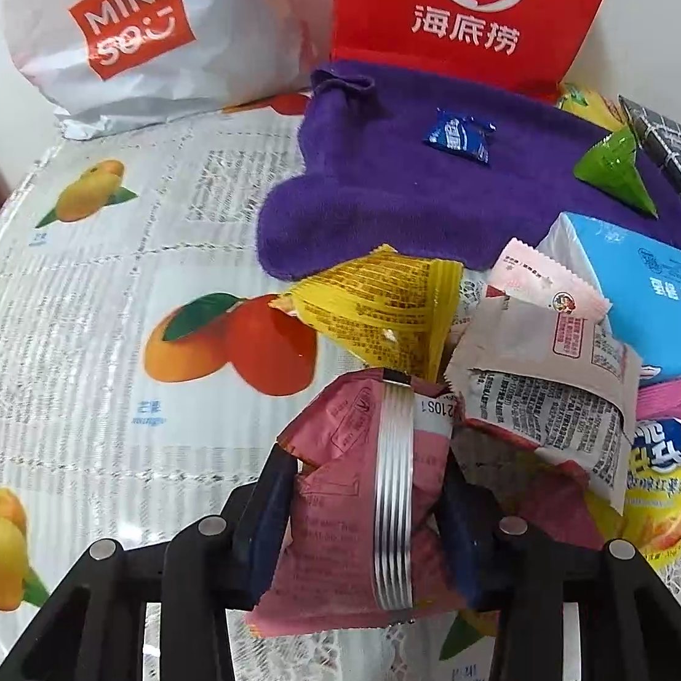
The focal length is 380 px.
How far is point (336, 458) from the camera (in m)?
0.10
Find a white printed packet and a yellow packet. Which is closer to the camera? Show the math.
White printed packet: at (552, 392), depth ≈ 10.6 cm
Yellow packet: at (386, 312), depth ≈ 12.9 cm
Comparison: 10.6 < 12.9
Closer to the camera: white printed packet
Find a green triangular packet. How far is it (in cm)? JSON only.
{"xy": [614, 167], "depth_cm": 24.2}
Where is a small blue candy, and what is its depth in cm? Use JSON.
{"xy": [457, 136], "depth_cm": 24.2}
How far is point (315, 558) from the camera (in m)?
0.09
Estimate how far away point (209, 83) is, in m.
0.23
